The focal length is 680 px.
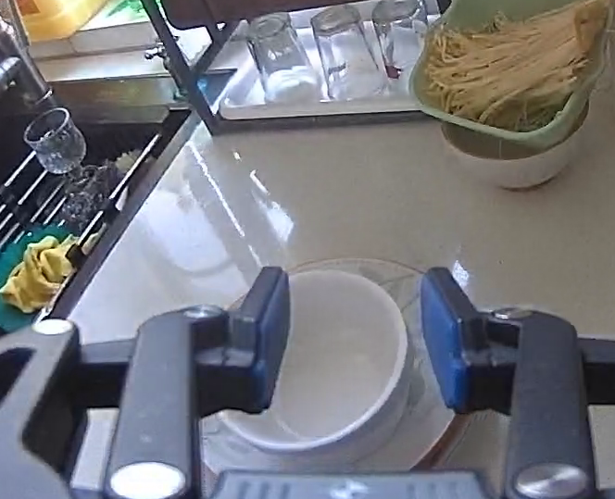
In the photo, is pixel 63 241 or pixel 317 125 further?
pixel 63 241

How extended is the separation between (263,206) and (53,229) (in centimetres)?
37.6

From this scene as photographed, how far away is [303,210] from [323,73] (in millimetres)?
188

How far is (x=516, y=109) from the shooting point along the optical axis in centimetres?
46.3

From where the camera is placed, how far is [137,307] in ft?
1.95

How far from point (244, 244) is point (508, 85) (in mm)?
268

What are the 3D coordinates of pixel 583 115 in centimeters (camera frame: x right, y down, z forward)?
(19.9, -9.2, 46.0)

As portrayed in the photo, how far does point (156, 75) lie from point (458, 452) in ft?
2.19

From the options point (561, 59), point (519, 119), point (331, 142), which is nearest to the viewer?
point (561, 59)

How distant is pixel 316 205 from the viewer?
0.61m

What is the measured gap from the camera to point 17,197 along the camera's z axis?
873 millimetres

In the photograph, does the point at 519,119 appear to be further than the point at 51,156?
No

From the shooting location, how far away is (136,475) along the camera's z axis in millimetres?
62

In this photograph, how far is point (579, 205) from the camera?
0.50m

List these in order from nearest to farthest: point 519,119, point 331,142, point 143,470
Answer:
point 143,470, point 519,119, point 331,142

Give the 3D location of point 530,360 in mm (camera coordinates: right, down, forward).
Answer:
(28, 15, 84)

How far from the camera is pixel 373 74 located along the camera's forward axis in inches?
26.84

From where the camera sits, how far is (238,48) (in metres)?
0.84

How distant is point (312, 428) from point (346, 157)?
28.8 centimetres

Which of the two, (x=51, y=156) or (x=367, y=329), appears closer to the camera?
(x=367, y=329)

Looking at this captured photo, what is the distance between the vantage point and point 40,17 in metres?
0.94

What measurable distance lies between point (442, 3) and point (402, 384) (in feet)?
1.05

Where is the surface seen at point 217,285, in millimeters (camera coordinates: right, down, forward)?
(-76, 32, 582)
